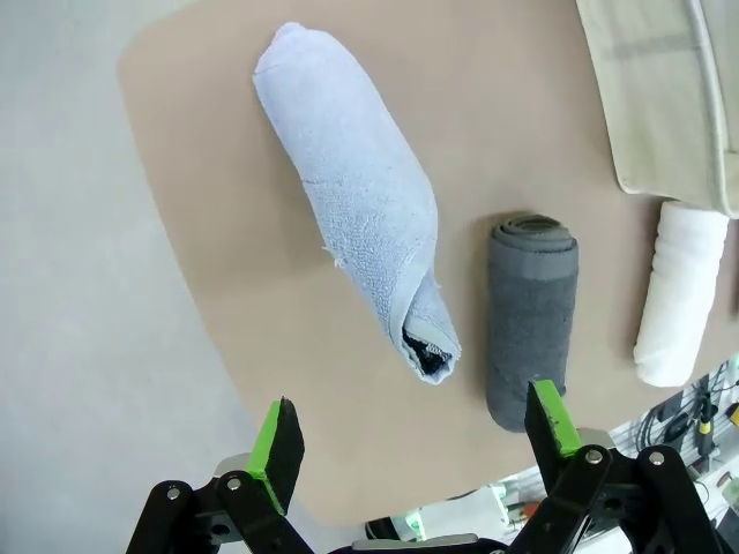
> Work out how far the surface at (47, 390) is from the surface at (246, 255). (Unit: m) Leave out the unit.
1.578
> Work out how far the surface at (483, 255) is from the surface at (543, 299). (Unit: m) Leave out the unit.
0.078
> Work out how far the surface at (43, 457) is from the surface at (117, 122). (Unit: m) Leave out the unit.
1.551
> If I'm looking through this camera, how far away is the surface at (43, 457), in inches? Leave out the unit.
55.4
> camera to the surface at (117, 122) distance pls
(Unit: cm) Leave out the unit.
103.5
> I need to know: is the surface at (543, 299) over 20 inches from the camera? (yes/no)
no
